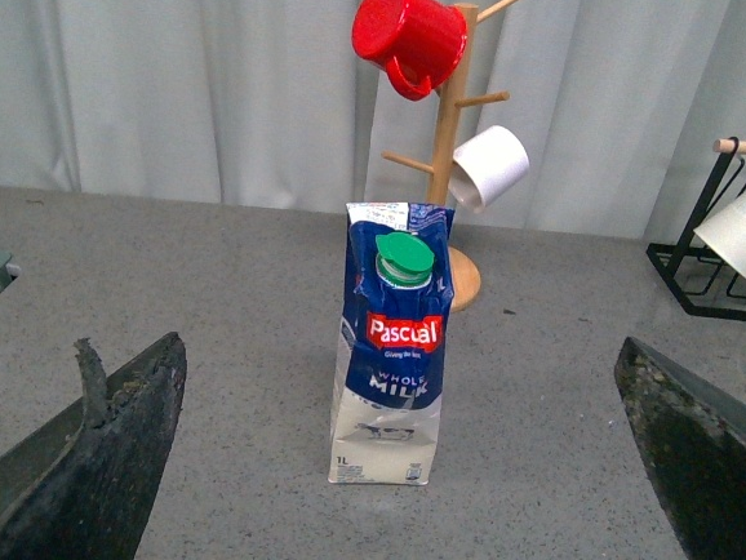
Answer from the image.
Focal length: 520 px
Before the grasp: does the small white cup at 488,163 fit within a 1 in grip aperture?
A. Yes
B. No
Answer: B
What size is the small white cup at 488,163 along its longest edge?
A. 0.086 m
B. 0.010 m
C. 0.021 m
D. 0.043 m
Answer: A
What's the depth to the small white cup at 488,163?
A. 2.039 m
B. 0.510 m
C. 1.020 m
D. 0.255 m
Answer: B
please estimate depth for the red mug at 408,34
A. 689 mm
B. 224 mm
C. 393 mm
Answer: C
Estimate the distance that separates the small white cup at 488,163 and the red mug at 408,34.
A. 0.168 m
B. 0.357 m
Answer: A
